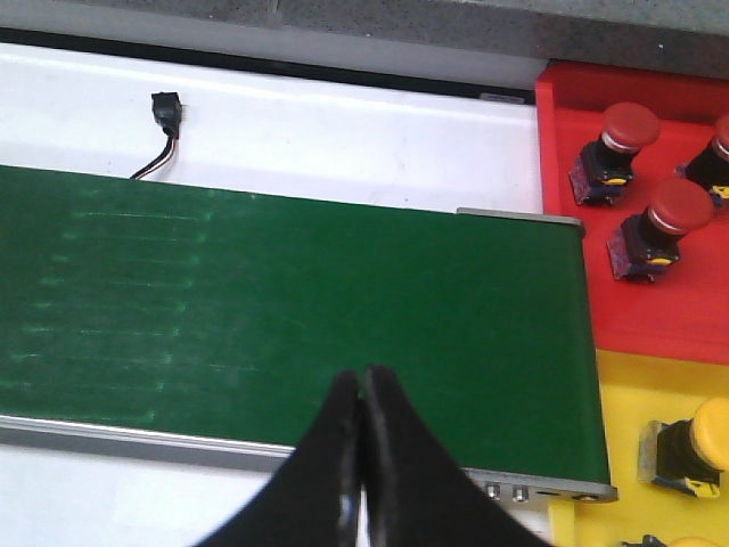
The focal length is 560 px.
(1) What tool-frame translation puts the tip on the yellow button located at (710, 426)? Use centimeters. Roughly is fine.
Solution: 17 cm right, then 10 cm down, then 13 cm forward
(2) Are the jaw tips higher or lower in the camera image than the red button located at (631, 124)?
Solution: lower
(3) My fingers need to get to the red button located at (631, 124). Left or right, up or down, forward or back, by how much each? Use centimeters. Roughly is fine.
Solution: 17 cm right, then 2 cm up, then 28 cm forward
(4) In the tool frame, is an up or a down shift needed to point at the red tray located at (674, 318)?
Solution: down
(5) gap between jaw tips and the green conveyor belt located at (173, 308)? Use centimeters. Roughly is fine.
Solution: 21 cm
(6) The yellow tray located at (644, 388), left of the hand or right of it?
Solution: right
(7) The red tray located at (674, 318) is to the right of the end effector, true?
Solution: yes
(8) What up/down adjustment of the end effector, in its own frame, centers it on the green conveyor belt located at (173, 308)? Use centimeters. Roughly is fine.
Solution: 6 cm down
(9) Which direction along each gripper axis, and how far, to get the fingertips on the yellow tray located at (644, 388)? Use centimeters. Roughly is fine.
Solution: 17 cm right, then 13 cm down, then 21 cm forward
